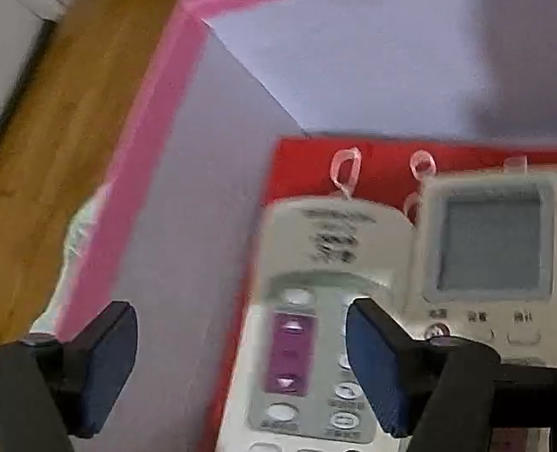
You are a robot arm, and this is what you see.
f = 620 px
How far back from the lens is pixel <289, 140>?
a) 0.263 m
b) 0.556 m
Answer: a)
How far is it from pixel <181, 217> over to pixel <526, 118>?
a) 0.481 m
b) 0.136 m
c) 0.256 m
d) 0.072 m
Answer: b)
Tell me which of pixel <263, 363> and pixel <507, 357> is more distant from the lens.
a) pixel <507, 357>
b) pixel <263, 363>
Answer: b)
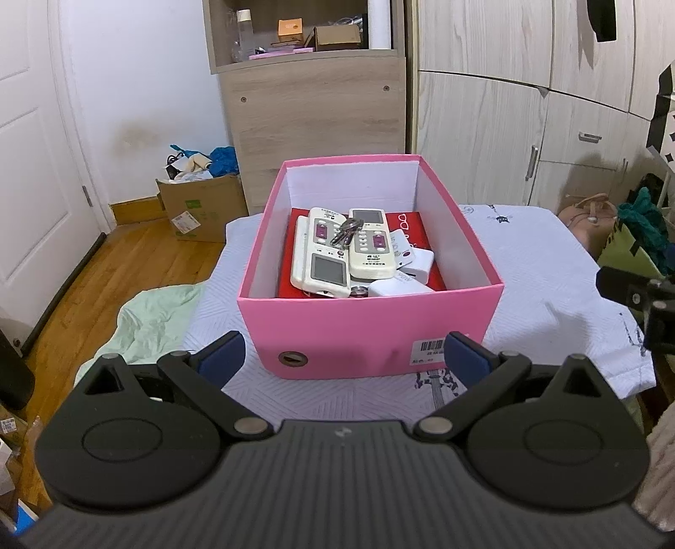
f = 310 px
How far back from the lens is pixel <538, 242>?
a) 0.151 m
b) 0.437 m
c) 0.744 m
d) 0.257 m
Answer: b)
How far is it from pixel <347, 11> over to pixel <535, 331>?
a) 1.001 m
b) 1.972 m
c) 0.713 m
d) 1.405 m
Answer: a)
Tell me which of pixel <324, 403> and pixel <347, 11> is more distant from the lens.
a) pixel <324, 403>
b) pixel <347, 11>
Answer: b)
